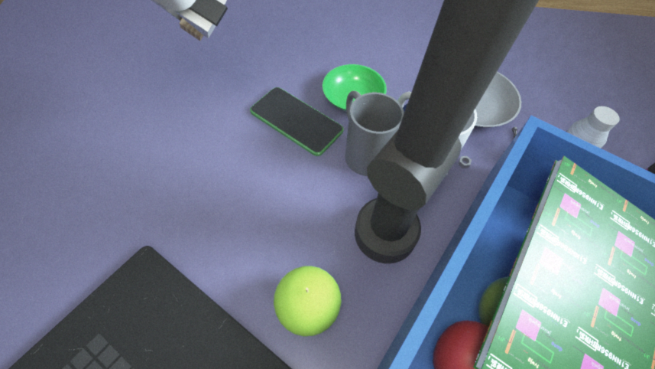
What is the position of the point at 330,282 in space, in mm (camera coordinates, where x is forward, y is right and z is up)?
(405, 3, -104)

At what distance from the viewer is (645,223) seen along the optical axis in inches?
15.44

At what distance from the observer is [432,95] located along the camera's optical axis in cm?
25.4

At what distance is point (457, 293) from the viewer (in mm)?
457

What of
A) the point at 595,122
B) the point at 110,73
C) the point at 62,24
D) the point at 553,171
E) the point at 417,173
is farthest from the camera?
the point at 62,24

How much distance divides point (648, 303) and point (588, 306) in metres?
0.071

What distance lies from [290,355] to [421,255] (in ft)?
0.658

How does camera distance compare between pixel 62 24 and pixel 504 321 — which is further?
pixel 62 24

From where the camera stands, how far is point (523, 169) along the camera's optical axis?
1.653ft

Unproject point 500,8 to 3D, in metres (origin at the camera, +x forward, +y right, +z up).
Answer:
(0.191, 0.088, 0.089)

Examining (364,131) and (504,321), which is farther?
(364,131)

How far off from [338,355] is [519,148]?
30.9cm

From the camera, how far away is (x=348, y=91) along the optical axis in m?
0.625

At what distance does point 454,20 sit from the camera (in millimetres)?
210

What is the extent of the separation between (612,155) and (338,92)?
38.2 centimetres

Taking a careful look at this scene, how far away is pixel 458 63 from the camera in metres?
0.225

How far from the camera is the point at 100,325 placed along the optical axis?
1.373 feet
